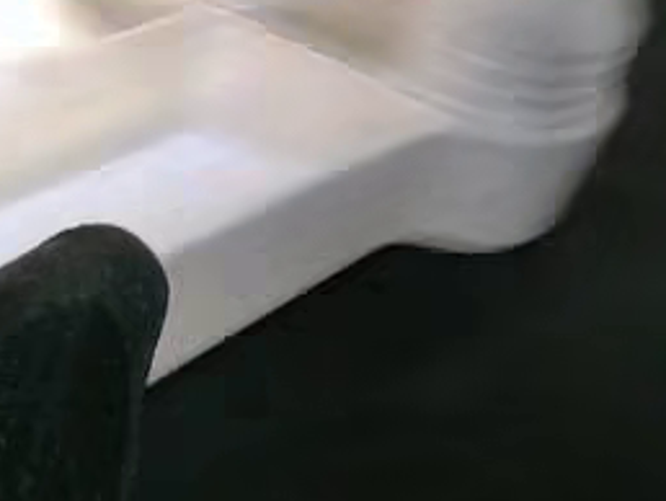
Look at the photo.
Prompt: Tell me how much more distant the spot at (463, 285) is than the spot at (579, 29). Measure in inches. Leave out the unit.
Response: 1.5

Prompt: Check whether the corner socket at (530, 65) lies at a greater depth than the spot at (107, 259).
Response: yes

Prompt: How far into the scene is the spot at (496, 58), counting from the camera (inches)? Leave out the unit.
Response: 9.8

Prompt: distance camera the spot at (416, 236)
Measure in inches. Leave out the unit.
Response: 10.9

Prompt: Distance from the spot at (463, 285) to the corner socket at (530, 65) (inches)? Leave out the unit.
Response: 2.4

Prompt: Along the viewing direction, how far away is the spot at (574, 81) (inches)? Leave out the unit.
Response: 9.9

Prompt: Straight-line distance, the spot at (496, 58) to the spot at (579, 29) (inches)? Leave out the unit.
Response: 0.8

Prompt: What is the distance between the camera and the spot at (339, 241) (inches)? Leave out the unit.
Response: 10.0

